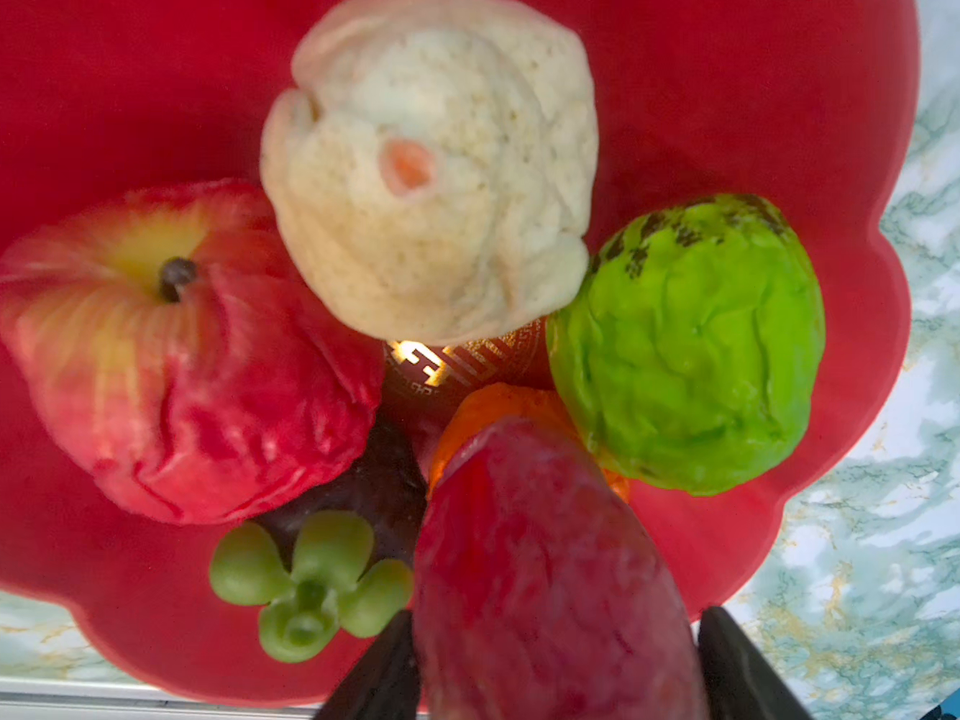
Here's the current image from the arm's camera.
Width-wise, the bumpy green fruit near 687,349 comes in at 6.2 cm.
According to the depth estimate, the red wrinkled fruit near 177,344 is 8.5 cm from the camera.
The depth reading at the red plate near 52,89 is 9.4 cm.
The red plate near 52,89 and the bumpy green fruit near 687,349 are 13.6 cm apart.
